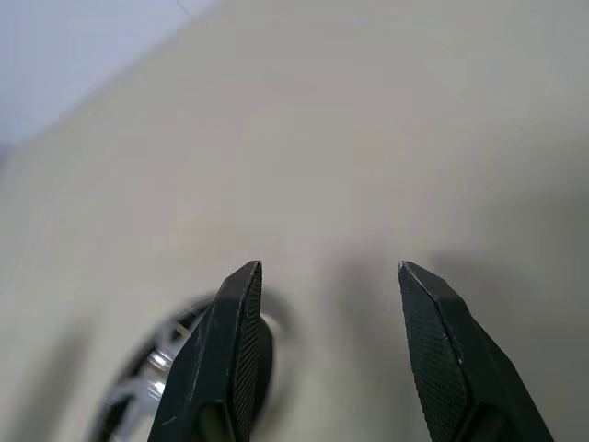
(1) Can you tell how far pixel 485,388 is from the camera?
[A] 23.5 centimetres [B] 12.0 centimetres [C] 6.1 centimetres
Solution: [C]
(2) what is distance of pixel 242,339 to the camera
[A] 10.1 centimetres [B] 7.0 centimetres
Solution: [B]
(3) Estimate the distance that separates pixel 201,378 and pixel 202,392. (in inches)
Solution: 0.1 inches
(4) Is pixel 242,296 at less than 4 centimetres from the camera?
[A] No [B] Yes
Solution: [A]
